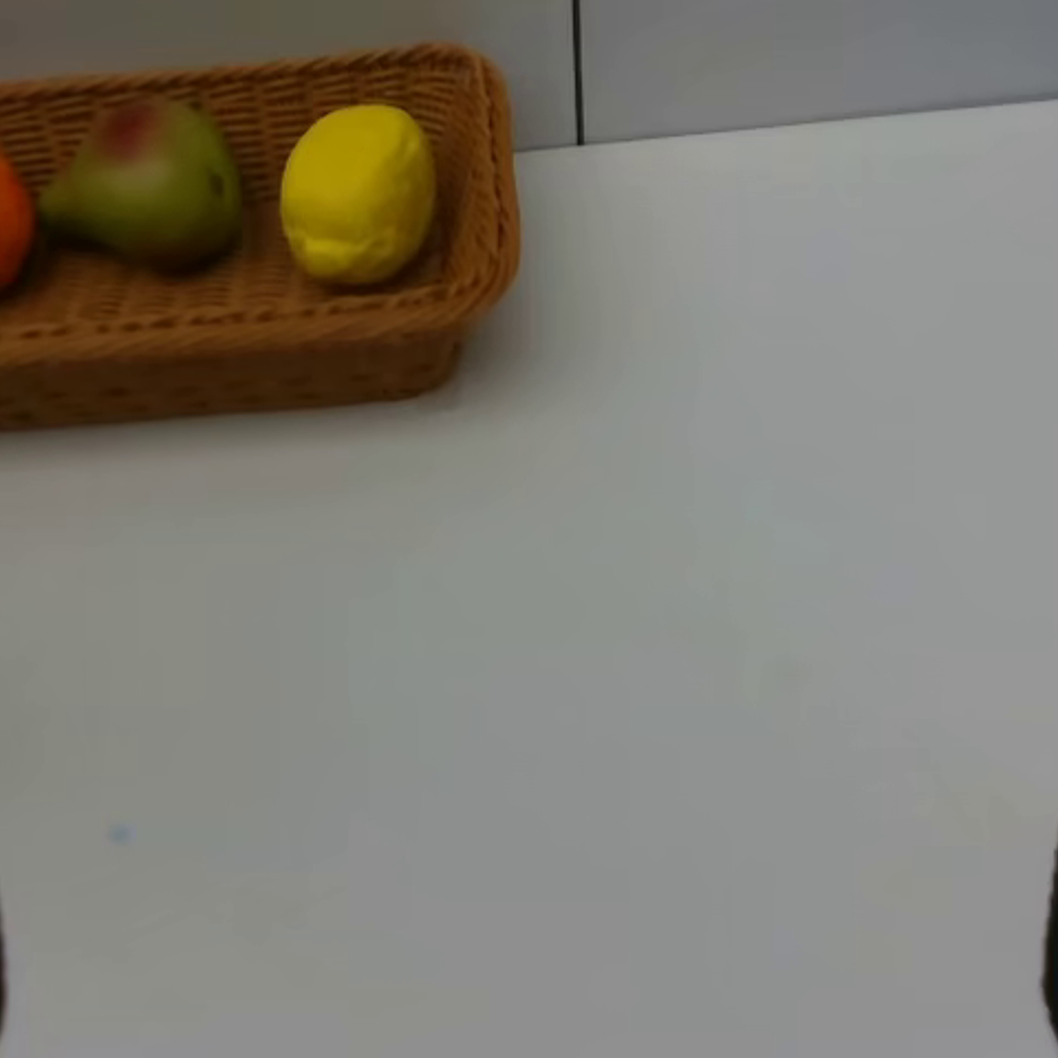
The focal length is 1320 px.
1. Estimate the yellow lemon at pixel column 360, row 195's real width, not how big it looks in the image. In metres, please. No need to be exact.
0.07
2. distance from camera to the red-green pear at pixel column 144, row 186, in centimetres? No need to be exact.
56
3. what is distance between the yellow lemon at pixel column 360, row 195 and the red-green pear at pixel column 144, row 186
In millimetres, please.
93
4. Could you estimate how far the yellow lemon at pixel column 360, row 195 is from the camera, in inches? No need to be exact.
21
